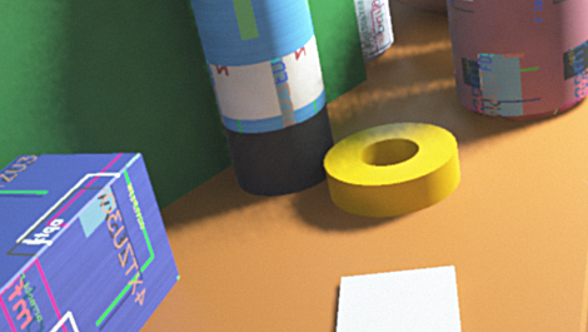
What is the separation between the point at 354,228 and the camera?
44.3 cm

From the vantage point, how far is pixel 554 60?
492 mm

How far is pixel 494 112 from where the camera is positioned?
513mm

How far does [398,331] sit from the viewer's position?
0.359m

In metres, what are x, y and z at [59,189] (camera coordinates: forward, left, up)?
(0.383, 0.104, -0.010)

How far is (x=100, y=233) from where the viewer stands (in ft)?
1.220

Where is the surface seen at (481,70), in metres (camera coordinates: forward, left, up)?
(0.506, -0.106, 0.054)

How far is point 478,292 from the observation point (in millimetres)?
377

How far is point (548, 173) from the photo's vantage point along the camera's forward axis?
1.492 feet

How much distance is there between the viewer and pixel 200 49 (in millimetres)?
504

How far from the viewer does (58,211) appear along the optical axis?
36.4 cm

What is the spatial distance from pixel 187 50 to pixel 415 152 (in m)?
0.140

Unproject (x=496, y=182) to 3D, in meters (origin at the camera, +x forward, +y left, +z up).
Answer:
(0.457, -0.104, -0.009)
